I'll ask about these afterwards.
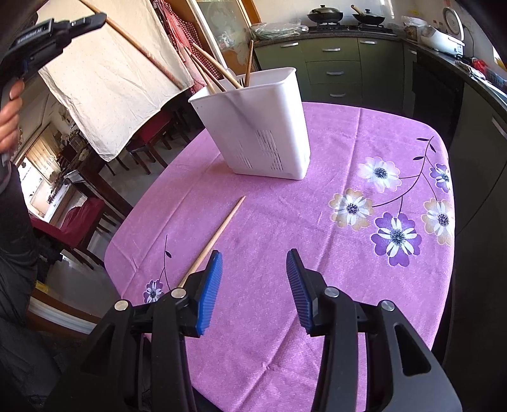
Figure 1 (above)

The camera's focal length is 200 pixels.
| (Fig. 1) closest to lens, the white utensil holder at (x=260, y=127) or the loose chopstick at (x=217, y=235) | the white utensil holder |
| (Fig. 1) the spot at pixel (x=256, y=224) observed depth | 272mm |
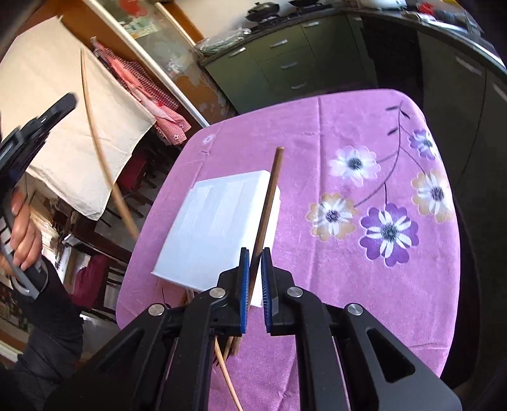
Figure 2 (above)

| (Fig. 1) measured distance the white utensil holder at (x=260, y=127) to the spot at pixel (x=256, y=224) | 131mm |
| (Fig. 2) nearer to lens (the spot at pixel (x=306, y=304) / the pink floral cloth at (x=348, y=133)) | the spot at pixel (x=306, y=304) |
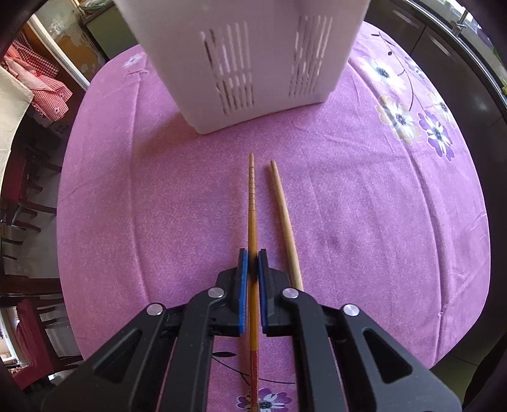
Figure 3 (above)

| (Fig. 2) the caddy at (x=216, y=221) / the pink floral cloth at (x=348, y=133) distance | 241mm |
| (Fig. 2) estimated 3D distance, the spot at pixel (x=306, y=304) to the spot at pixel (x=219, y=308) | 36mm |
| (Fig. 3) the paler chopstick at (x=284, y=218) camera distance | 136mm |
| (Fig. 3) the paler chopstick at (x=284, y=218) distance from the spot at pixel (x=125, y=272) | 141mm |
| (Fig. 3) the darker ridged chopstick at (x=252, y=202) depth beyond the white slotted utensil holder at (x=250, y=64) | 39mm |
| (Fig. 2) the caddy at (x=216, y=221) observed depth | 221mm |
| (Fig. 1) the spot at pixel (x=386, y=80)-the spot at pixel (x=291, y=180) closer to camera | the spot at pixel (x=291, y=180) |
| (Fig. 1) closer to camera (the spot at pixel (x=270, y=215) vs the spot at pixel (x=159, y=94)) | the spot at pixel (x=270, y=215) |
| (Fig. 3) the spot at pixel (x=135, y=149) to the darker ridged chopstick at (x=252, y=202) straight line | 131mm |
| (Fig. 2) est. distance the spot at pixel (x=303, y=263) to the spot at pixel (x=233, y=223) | 91mm |
